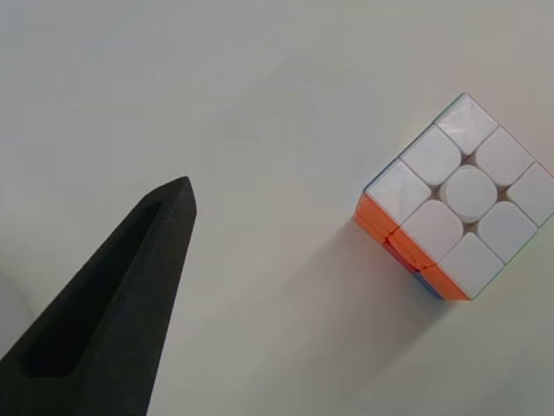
What is the true 3D distance from the point at <165, 233> to the point at <112, 361>?
A. 0.013 metres
B. 0.029 metres
Answer: B.
Looking at this photo, is the point at <467, 252> farther from the camera than the point at <456, 334>?
A. No
B. Yes
Answer: A.
Am I right that the point at <165, 233> is closer to the camera than the point at <433, 241>, or not?
A. No
B. Yes
Answer: B.
